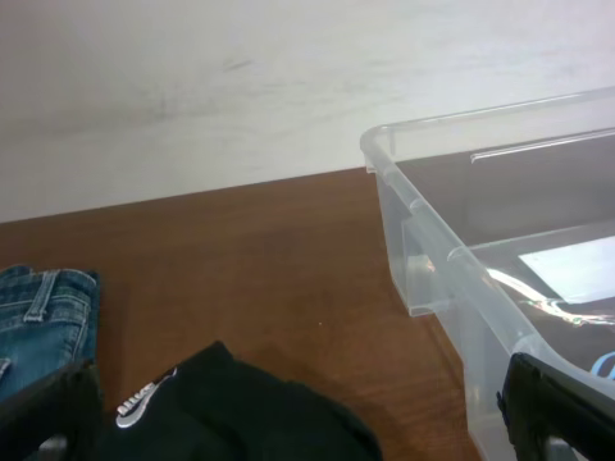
(1) Going by the picture, should the white logo be shifted left or right to make it less off-centre?
Solution: right
(2) To push the white logo aside, should the gripper travel along the right or left part of the frame?
Solution: left
(3) If the image were rotated by two quarter turns, would the container located at [549, 194] sit on the left or right?
Solution: left
